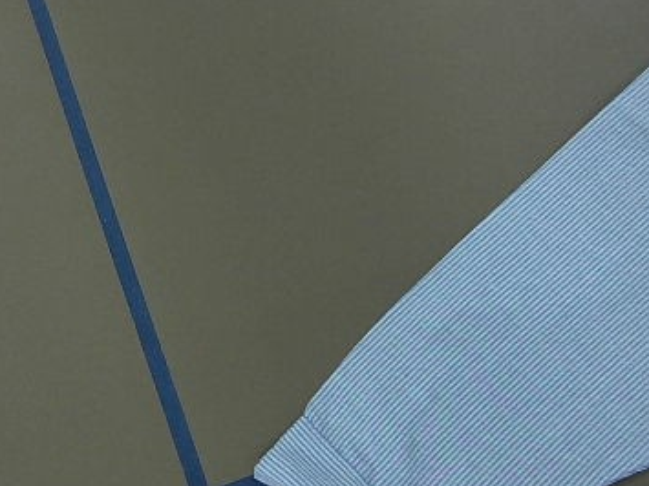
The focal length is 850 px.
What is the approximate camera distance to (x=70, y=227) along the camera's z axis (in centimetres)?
47.7

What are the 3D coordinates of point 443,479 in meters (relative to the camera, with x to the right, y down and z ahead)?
(0.060, 0.121, 0.442)

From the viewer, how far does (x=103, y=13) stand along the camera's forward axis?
503mm

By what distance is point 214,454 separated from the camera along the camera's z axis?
0.45 m

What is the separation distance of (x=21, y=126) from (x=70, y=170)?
42mm

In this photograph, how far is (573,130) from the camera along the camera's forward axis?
481 mm

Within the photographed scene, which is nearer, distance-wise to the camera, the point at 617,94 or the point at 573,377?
the point at 573,377

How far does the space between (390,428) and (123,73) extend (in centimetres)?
25.4

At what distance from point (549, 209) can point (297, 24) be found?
17.8cm

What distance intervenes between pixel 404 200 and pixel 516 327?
90 millimetres

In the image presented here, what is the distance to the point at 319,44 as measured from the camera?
1.623ft

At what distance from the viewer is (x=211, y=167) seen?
18.97 inches

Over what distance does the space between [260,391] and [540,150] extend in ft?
0.66

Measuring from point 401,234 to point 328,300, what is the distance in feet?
0.18

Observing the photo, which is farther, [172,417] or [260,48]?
[260,48]

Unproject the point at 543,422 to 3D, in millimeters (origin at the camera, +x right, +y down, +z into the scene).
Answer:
(112, 92, 448)

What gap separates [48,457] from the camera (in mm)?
452

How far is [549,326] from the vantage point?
458mm

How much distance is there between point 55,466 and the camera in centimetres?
45.1

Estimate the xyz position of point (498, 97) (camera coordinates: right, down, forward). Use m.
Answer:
(0.097, -0.082, 0.485)

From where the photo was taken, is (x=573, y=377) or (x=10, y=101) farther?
(x=10, y=101)
